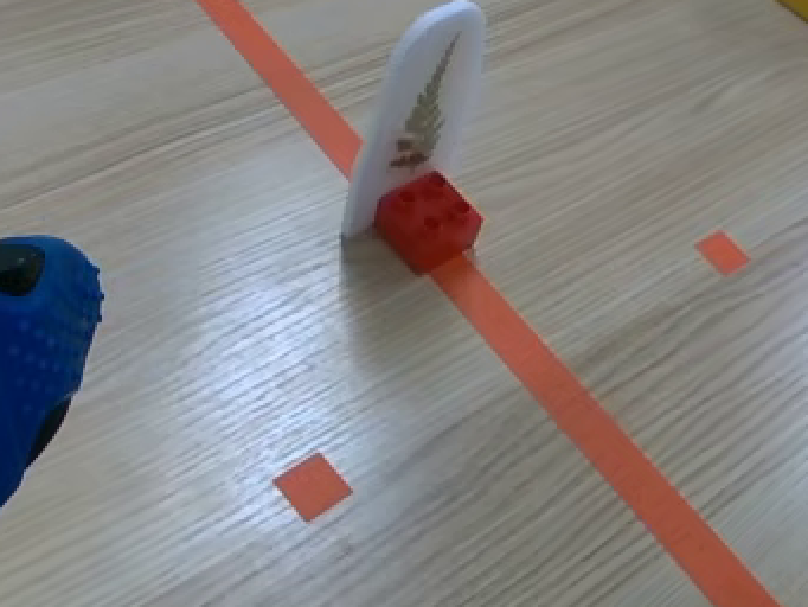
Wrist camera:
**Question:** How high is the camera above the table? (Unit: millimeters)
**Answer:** 303

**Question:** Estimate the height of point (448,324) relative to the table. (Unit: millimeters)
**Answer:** 0

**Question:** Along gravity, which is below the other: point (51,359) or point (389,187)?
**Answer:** point (389,187)

